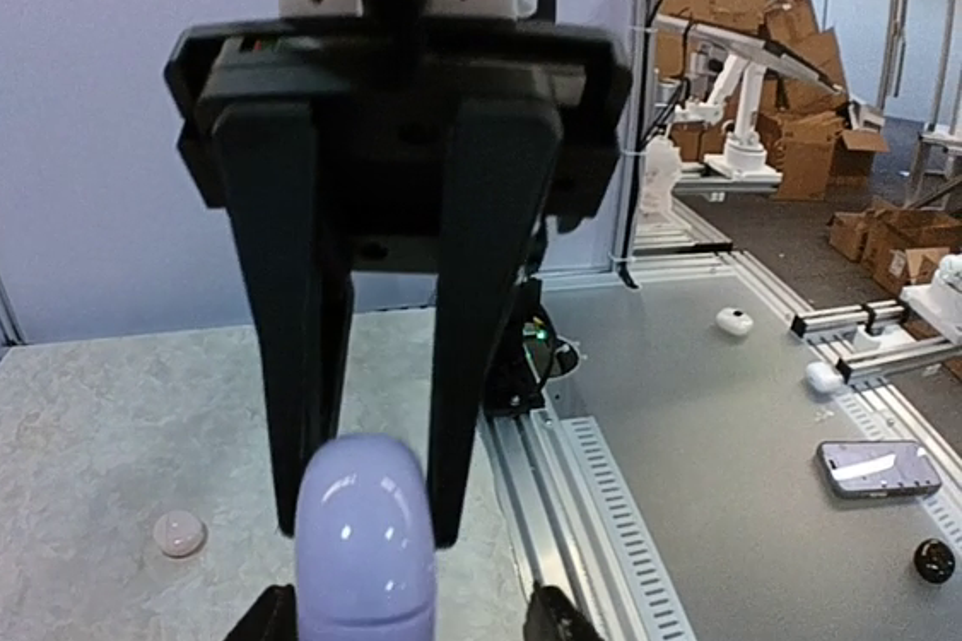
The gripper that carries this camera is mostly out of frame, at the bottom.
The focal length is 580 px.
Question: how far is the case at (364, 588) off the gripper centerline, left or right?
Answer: left by 6 millimetres

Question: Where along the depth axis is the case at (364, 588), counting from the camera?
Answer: 70 millimetres

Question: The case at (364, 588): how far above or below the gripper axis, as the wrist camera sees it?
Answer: up by 25 millimetres

